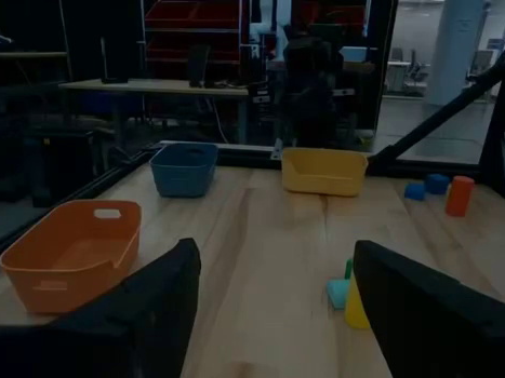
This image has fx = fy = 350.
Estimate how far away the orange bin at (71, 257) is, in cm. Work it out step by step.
Physical size: about 15.7 cm
Edges: (15, 288), (141, 214)
Size in pixels = sqrt((141 - 15)^2 + (288 - 214)^2) = 146 px
Distance from the camera = focal length * physical size / size in pixels = 350 * 15.7 / 146 = 37.6 cm
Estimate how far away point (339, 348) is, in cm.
30.6
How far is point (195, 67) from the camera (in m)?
2.847
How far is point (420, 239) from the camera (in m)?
0.488
